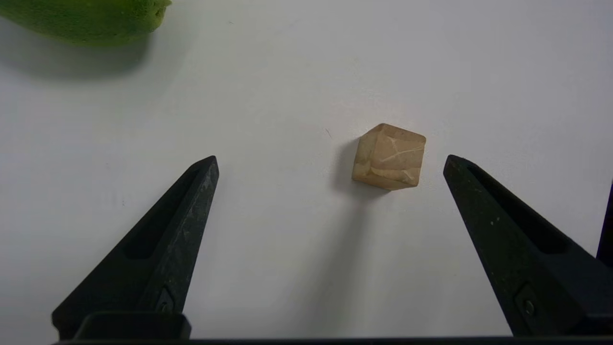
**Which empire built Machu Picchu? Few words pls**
The Inca Empire

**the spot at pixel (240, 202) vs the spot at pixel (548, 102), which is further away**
The spot at pixel (548, 102)

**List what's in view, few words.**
Wooden block, green rounded object, gripper fingers, white surface

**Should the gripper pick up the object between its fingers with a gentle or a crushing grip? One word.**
Gentle

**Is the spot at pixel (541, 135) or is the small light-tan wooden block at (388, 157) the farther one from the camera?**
The spot at pixel (541, 135)

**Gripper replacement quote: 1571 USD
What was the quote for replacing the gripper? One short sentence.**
The quote was 1571 USD.

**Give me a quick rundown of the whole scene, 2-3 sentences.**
A small tan wooden block sits on a plain white surface between two black gripper fingers, nearer the right one. Part of a green, rounded object that looks like a vegetable or fruit shows in the top-left corner. The rest of the surface is mostly clear.

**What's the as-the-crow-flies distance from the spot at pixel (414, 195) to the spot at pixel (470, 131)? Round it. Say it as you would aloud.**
Five centimetres

